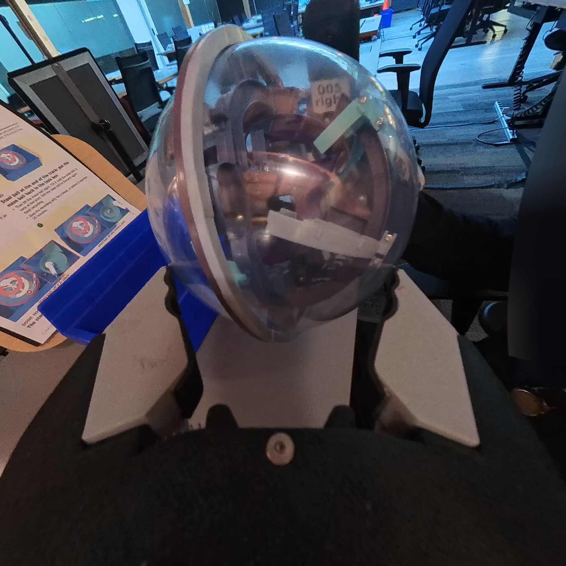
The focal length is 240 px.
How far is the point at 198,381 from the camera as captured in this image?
0.248ft

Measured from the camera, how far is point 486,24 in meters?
4.34

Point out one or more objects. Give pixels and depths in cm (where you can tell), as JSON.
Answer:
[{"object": "grey table", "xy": [275, 382], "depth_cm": 31.2}, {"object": "instruction sheet", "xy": [39, 233], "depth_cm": 37.4}, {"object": "clear maze ball", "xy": [284, 184]}, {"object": "blue bin", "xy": [100, 294], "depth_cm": 39.9}]

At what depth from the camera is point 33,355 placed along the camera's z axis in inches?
16.07

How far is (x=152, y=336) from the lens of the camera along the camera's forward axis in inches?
3.19

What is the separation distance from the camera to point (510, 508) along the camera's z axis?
45mm

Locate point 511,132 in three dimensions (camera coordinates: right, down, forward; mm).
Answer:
(1951, -1282, 2026)

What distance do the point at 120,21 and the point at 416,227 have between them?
775.3cm

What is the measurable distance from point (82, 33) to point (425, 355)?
7536mm

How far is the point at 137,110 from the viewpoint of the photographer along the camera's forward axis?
2.30 m

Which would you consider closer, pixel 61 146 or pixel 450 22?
pixel 61 146

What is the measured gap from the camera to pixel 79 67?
69.4 cm

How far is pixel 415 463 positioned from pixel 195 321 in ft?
1.07

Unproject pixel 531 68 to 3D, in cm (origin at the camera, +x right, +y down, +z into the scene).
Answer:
(301.5, -259.4, 287.6)

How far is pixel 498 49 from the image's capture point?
3818 millimetres

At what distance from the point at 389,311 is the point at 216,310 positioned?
0.255 ft

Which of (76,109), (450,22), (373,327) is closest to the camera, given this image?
(373,327)
